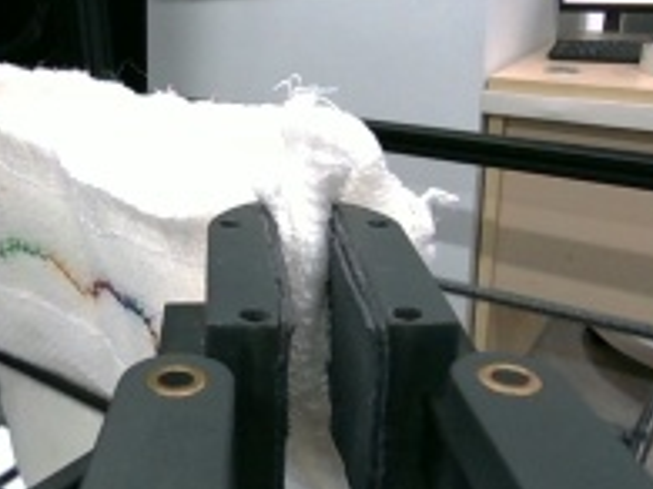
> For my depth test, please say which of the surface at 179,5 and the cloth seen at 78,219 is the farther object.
the surface at 179,5
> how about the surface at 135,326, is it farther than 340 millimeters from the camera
no
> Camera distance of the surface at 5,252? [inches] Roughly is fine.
6 inches
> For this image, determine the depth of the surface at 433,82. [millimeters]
1349 millimeters
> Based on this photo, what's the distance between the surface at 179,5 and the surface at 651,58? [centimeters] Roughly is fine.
93 centimeters
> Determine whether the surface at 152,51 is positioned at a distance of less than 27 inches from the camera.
no
